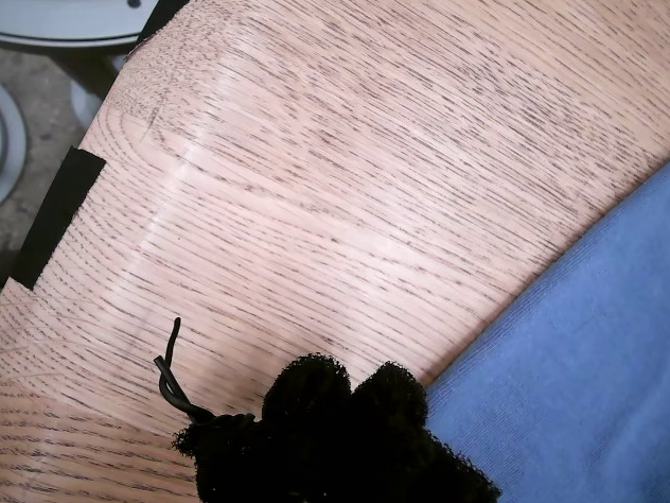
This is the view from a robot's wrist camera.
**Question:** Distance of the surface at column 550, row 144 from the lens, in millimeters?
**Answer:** ~123 millimeters

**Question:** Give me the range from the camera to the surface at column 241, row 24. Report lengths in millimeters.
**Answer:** ~106 millimeters

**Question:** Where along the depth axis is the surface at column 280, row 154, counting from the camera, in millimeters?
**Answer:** ~108 millimeters

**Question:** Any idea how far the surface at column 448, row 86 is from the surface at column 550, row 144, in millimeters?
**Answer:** ~40 millimeters

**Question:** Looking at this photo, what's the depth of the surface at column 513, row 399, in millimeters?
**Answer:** ~110 millimeters

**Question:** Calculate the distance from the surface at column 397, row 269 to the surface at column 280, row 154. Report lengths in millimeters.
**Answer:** ~49 millimeters

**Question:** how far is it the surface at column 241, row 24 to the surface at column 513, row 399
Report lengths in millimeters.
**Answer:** ~135 millimeters

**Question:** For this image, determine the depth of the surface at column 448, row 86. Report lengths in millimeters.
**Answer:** ~117 millimeters

